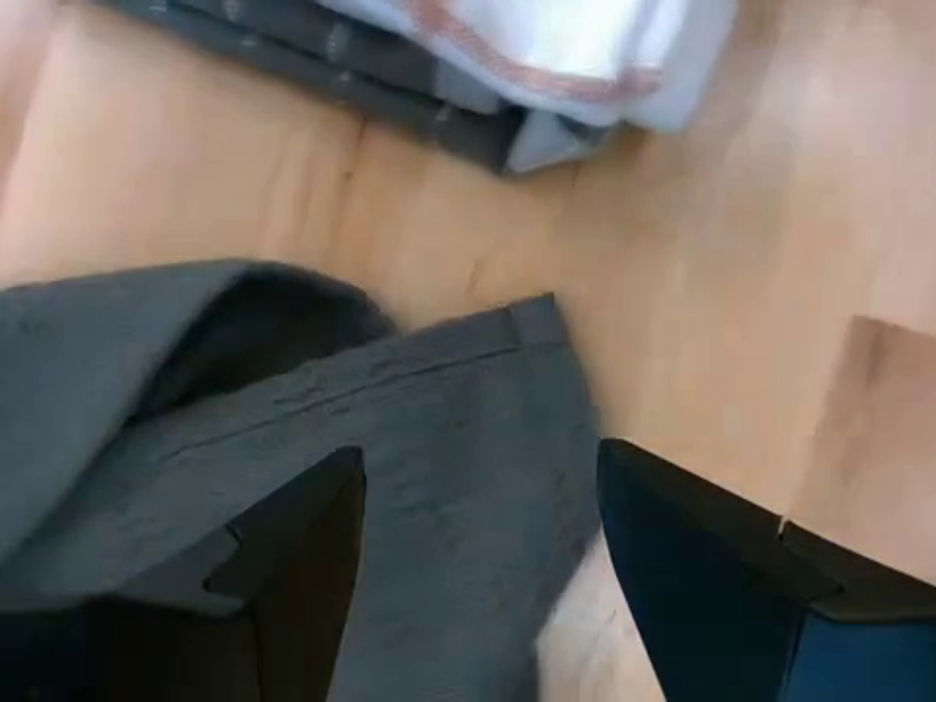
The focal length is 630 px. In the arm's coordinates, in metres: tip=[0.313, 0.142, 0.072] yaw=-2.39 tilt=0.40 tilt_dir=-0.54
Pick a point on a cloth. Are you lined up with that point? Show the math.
Cloth: pixel (53, 422)
Going straight down, the gripper lands at: (499, 435)
Gap right in the picture ≈ -0.117 m
Gap up in the picture ≈ 0.004 m
Picture right, in the arm's axes = (cos(yaw), sin(yaw)) = (cos(-2.39), sin(-2.39)) = (-0.731, -0.683)
Picture up, in the arm's axes = (-sin(yaw), cos(yaw)) = (0.683, -0.731)
Move = gap right × picture right + gap up × picture up = -0.117 × (-0.731, -0.683) + 0.004 × (0.683, -0.731) = (0.088, 0.077) m
Target = tip + move = (0.313, 0.142) + (0.088, 0.077) = (0.401, 0.219) m
Length of the move = √(0.088² + 0.077²) = 0.117 m
Lined up (within 0.02 m)? 0.117 ≥ 0.02, so no
